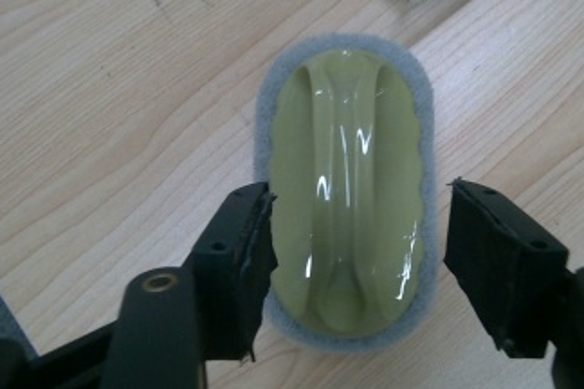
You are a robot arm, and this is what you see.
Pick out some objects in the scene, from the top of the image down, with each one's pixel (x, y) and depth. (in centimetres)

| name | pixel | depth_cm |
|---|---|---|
| black plastic part | [233, 260] | 9.0 |
| black plastic part | [511, 271] | 9.2 |

